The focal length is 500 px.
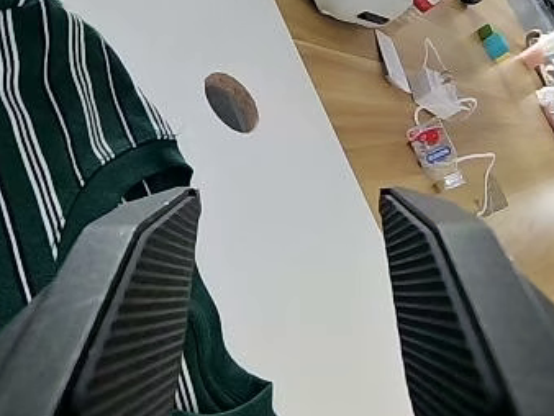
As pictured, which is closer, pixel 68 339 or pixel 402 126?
pixel 68 339

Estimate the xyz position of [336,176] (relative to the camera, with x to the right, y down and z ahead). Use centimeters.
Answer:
(5.0, -2.7, 41.1)

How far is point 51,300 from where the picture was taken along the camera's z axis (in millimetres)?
68

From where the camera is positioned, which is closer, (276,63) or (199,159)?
(199,159)

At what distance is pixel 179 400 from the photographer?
22.8cm

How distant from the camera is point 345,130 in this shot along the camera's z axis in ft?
1.505

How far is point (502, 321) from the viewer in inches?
2.41

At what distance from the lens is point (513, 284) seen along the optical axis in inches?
2.60

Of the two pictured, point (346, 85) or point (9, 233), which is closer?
point (9, 233)

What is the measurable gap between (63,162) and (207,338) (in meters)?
0.107

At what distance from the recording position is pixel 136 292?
73 mm

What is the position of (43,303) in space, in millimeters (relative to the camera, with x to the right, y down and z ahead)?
(-31, 12, 68)

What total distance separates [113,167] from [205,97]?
0.106 m

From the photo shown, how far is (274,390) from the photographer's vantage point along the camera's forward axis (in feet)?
0.898

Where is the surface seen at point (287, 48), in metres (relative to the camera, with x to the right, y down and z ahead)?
(0.010, -0.145, 0.441)

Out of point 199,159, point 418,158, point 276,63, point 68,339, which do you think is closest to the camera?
point 68,339

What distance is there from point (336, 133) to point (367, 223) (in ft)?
0.290

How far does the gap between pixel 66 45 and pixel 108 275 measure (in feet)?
0.741

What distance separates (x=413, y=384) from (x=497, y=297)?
0.95 inches

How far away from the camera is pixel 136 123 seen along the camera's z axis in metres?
0.268

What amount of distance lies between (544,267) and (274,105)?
55.1 cm

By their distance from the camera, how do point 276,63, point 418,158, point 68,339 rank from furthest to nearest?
point 418,158
point 276,63
point 68,339

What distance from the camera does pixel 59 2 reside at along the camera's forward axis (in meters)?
0.270
